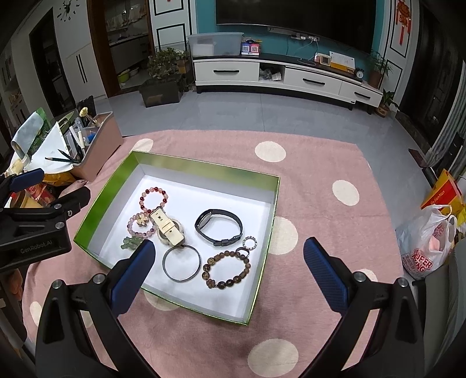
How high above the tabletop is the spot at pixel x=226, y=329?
Its height is 0.000 m.

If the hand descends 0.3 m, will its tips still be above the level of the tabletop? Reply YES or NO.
NO

